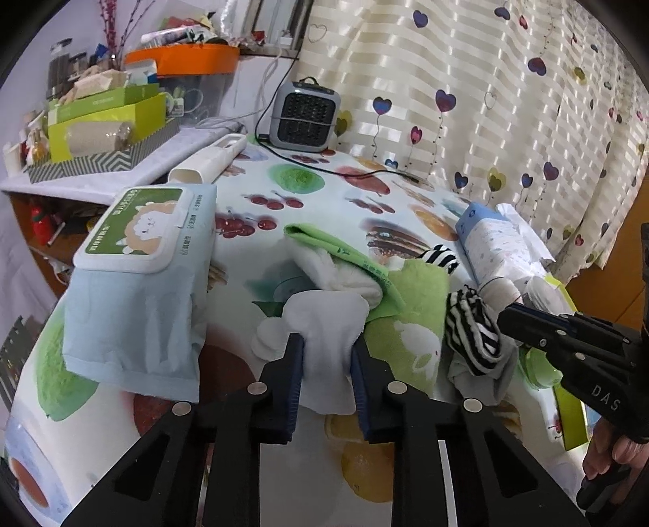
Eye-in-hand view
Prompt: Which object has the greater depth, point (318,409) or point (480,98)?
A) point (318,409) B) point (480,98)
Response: B

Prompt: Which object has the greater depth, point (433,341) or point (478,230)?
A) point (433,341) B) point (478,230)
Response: B

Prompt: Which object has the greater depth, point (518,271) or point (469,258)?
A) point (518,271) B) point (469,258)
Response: B

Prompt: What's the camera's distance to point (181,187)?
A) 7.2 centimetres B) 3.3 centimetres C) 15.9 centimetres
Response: C

